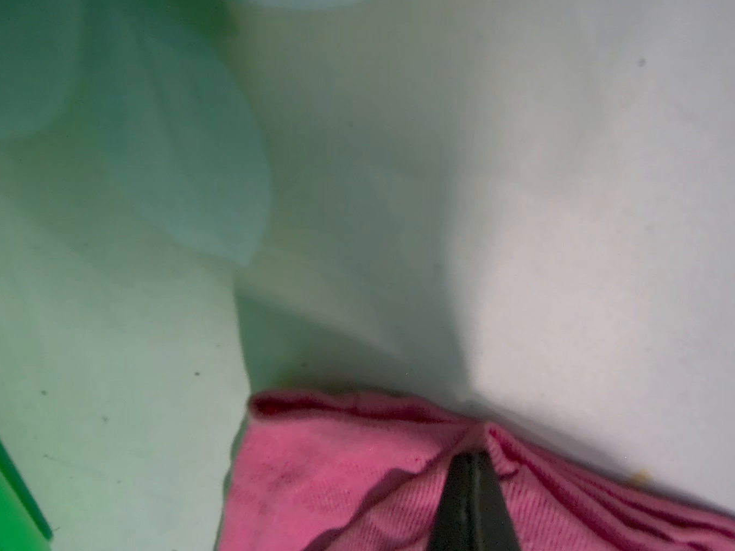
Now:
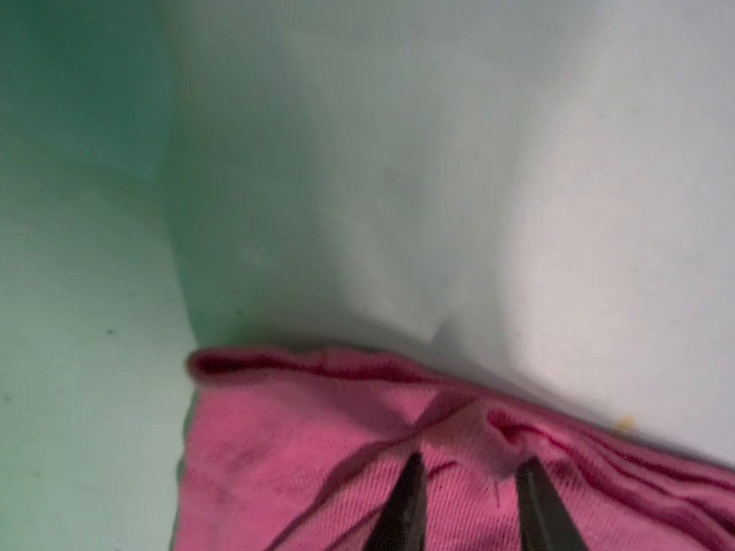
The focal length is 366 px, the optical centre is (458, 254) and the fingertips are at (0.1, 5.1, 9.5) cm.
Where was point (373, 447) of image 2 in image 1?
[397, 476]
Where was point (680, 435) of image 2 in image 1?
[693, 489]
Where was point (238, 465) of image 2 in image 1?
[277, 484]
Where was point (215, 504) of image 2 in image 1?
[256, 515]
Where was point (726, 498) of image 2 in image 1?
[728, 545]
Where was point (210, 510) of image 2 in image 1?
[252, 520]
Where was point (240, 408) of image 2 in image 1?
[282, 436]
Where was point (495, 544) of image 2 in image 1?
out of view
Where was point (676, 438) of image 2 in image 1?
[688, 491]
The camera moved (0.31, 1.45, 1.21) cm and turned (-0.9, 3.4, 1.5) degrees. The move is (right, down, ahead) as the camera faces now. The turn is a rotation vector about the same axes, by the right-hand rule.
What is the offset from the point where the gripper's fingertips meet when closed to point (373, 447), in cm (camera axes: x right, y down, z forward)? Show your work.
Same point in image 1: (397, 476)
Lens distortion: small, but non-square pixels can throw off triangulation
Depth ≈ 9.3 cm
Right of the camera ≈ -2.2 cm
Down from the camera ≈ 4.6 cm
Offset = (right, down, depth) - fingertips = (-2.2, 4.6, 9.3) - (0.1, 5.1, 9.5) = (-2.3, -0.5, -0.2) cm
Would closing now pinch that exact spot? maybe
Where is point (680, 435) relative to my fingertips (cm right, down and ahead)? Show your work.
Same point in image 1: (693, 489)
Lens distortion: small, but non-square pixels can throw off triangulation
Depth ≈ 10.0 cm
Right of the camera ≈ 6.1 cm
Down from the camera ≈ 4.6 cm
Offset = (right, down, depth) - fingertips = (6.1, 4.6, 10.0) - (0.1, 5.1, 9.5) = (6.0, -0.5, 0.5) cm
Would closing now pinch that exact spot? no
